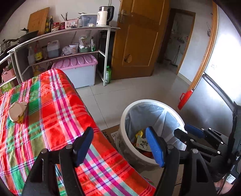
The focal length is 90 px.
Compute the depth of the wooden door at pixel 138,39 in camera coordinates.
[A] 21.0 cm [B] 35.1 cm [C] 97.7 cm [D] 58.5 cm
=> [C]
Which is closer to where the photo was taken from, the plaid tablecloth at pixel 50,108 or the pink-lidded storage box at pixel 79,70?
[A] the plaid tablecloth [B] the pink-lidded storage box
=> [A]
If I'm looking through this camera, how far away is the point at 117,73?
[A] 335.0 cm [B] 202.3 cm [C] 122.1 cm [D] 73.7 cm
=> [C]
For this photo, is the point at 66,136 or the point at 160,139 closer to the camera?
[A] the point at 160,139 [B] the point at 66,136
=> [A]
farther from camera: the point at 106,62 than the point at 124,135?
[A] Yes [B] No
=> [A]
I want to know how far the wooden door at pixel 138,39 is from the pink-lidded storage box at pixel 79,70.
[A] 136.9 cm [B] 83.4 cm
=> [B]
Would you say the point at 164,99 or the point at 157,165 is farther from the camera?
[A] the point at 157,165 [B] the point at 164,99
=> [B]
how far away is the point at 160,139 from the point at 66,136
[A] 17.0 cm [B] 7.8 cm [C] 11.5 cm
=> [A]
